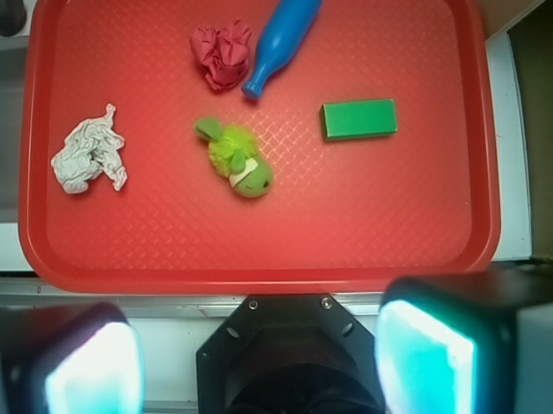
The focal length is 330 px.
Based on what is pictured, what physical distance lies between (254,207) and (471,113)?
214mm

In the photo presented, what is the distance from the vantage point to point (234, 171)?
0.834 feet

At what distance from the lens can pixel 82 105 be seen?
28.1 centimetres

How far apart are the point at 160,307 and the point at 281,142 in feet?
0.582

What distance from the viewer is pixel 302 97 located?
29.4 centimetres

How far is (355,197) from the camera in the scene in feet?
0.959

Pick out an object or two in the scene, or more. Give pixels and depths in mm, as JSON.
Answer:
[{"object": "bottle", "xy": [281, 37], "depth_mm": 270}, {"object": "tray", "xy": [458, 215], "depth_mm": 298}, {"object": "block", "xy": [357, 118], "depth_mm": 283}, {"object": "red cloth", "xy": [220, 54], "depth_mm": 262}]

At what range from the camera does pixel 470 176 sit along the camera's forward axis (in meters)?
0.300

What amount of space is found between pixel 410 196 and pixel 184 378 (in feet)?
0.834

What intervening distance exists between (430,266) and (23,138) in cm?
37.2

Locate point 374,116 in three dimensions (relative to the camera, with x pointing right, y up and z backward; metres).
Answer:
(0.084, 0.077, -0.284)

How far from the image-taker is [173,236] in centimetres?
28.0

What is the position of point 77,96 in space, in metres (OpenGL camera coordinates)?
(-0.177, 0.099, -0.281)

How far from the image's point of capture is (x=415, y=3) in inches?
12.06

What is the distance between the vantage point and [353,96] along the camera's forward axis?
0.297 m
